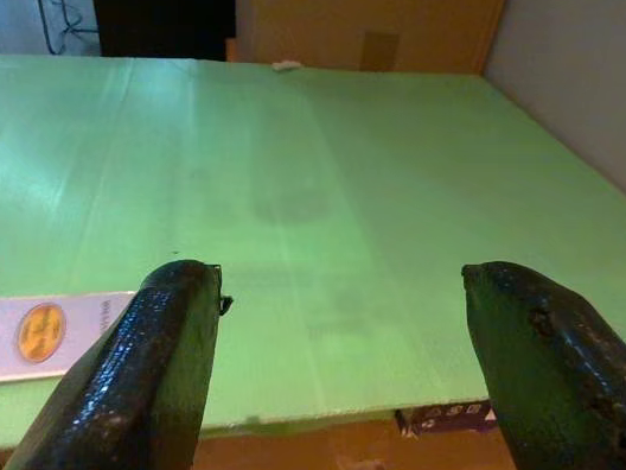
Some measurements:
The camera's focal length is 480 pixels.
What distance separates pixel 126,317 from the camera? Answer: 2.8 in.
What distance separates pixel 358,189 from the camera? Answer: 15.0 in.
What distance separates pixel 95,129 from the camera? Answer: 16.5 in.
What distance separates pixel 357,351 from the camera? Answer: 9.9 in.
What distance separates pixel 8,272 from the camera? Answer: 10.4 in.
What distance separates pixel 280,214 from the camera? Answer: 13.4 in.
